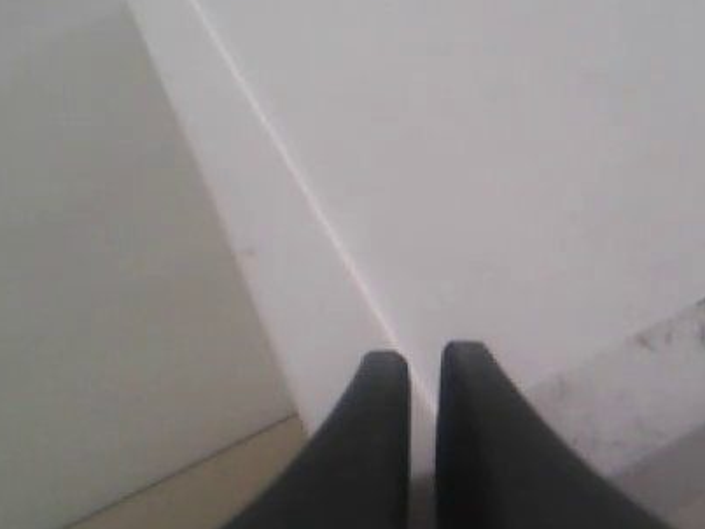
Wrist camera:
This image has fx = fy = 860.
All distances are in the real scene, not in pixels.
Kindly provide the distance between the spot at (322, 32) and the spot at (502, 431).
About 18.8 centimeters

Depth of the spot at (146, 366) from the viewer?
About 39.9 centimeters

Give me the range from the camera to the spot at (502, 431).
About 9.0 centimeters

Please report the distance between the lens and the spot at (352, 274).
About 17.0 centimeters

